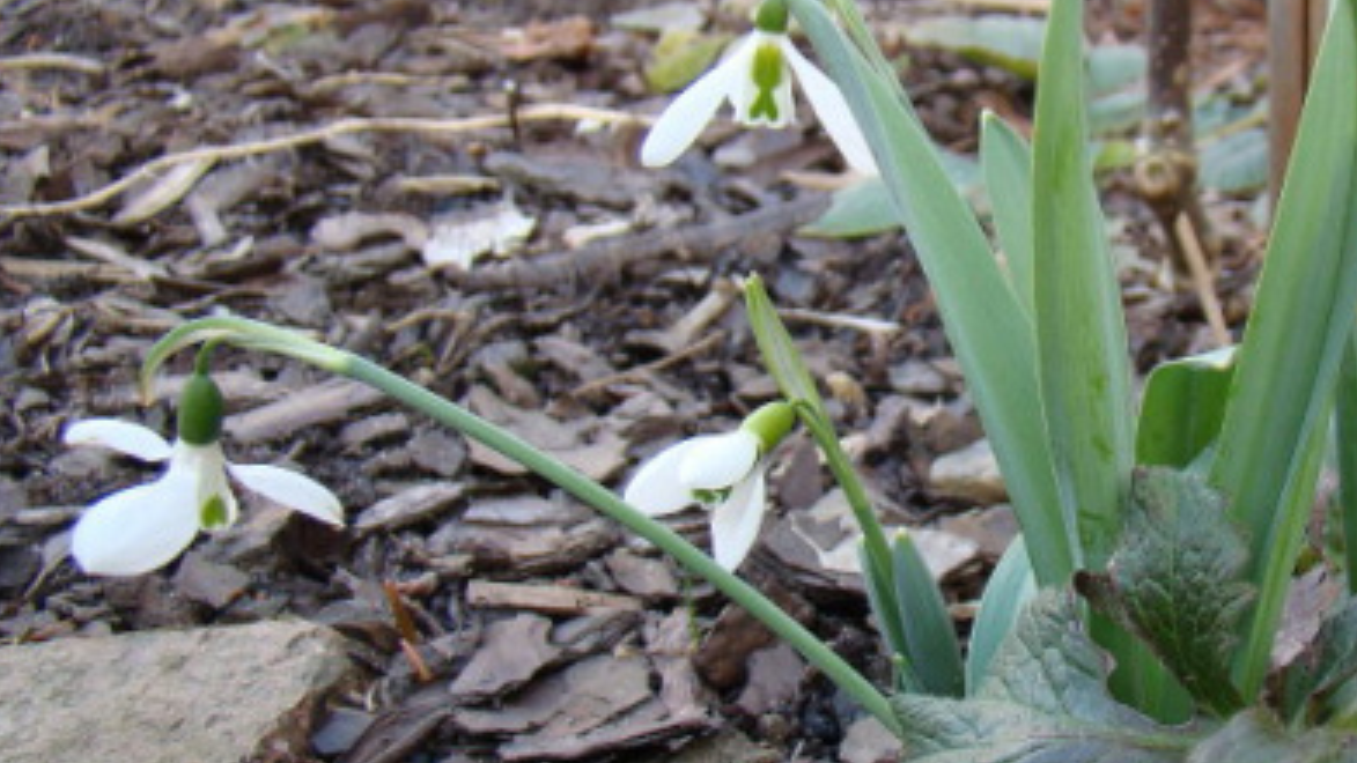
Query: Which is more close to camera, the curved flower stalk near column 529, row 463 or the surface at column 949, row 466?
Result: The curved flower stalk near column 529, row 463
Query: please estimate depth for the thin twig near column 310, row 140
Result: Roughly 0.63 meters
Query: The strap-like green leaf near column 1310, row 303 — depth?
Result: Roughly 0.29 meters
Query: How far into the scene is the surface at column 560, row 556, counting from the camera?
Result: Roughly 0.43 meters
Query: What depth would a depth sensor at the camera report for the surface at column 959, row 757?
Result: Roughly 0.27 meters
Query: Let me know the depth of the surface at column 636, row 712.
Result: Roughly 0.38 meters
